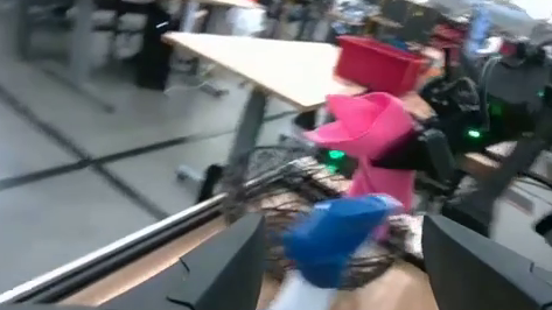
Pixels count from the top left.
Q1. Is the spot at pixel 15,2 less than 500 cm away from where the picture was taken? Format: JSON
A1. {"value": true}

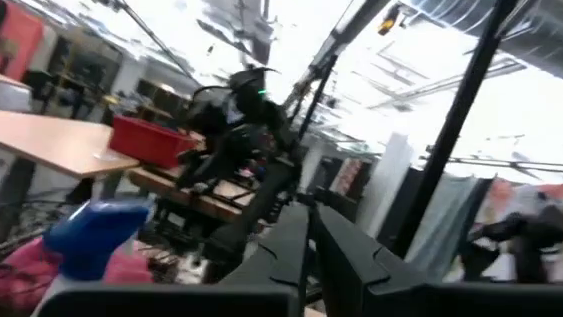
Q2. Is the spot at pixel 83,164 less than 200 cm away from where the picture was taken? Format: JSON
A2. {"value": true}

